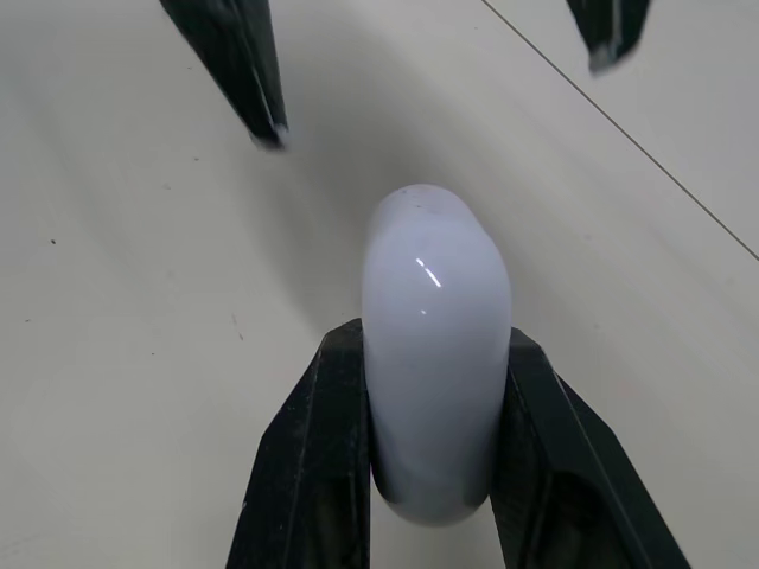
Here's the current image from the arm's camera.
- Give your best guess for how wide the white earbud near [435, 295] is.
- 20 millimeters
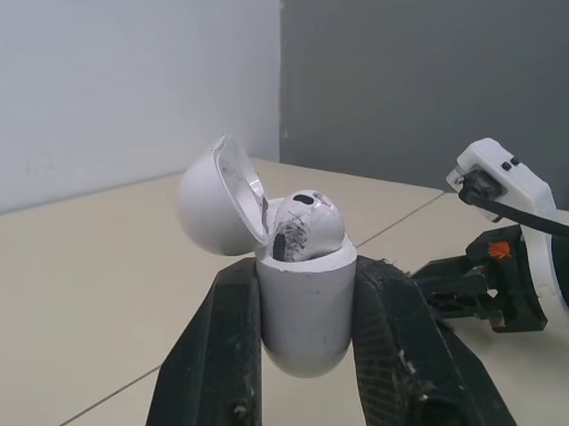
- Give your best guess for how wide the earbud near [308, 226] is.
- 13 millimeters
